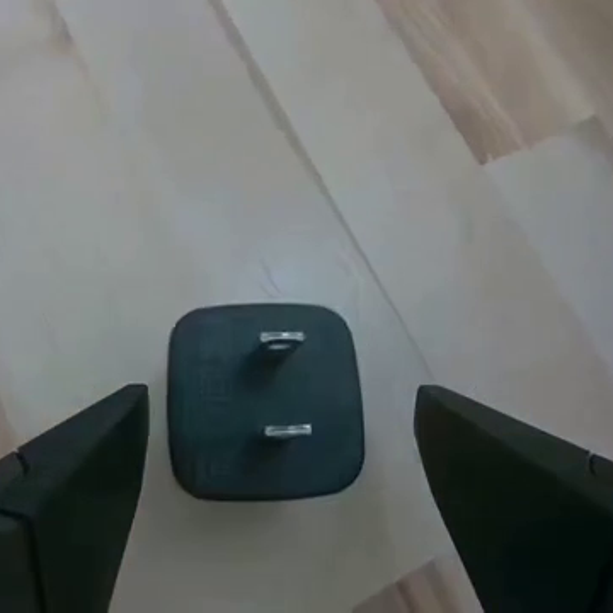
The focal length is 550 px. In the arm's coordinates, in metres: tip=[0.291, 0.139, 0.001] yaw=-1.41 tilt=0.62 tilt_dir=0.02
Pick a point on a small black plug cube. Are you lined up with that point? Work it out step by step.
Small black plug cube: pixel (266, 401)
Going straight down, the gripper lands at: (284, 404)
Gap right in the image ≈ -0.007 m
Gap up in the image ≈ -0.002 m
Image right, in the arm's axes = (cos(yaw), sin(yaw)) = (cos(-1.41), sin(-1.41)) = (0.160, -0.987)
Image up, in the arm's axes = (-sin(yaw), cos(yaw)) = (0.987, 0.160)
Move = gap right × image right + gap up × image up = -0.007 × (0.160, -0.987) + (-0.002) × (0.987, 0.160) = (-0.003, 0.007) m
New position = tip + move = (0.291, 0.139) + (-0.003, 0.007) = (0.288, 0.146) m
Distance to move = √((-0.003)² + 0.007²) = 0.008 m
Lined up (within 0.02 m)? 0.008 < 0.02, so yes
